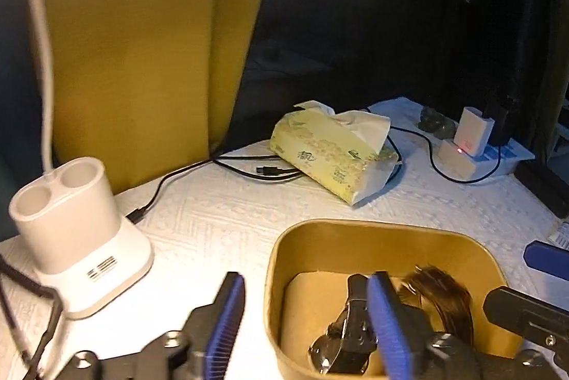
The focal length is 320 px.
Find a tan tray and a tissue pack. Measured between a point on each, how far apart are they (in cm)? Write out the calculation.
Tan tray: pixel (419, 233), depth ~ 22.4 cm
Tissue pack: pixel (337, 158), depth ~ 30.4 cm
Gap across the image ~ 8.4 cm
Depth gap = 30.4 - 22.4 = 8.0 cm
Total distance = sqrt(gap across the image**2 + depth gap**2) = sqrt(8.4**2 + 8.0**2) = 11.6 cm
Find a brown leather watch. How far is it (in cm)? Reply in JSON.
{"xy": [445, 297], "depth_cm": 16.7}
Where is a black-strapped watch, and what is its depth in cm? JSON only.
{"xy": [347, 343], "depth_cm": 13.6}
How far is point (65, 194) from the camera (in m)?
0.184
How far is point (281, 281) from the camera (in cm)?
21.3
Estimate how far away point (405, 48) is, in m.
0.632
